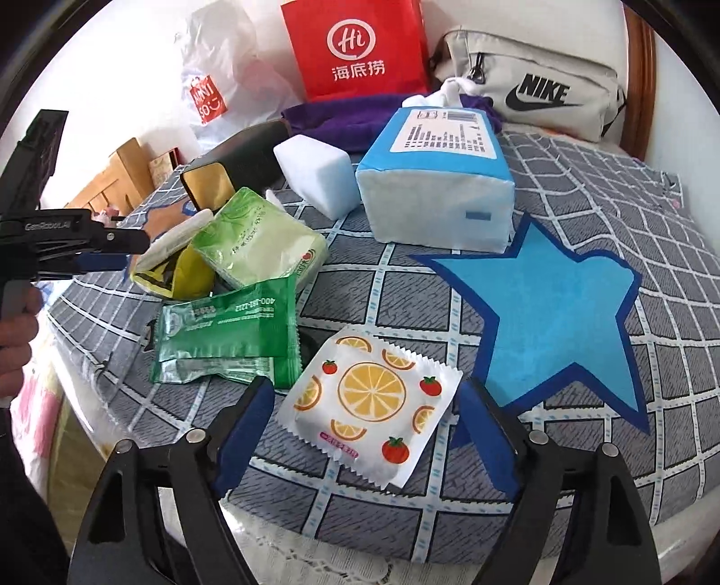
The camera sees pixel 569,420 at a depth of 9.1 cm.
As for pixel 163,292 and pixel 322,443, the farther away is pixel 163,292.
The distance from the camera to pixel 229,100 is 35.3 cm.
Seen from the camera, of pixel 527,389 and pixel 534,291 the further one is pixel 534,291.
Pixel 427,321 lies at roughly 13.8 cm from the camera.
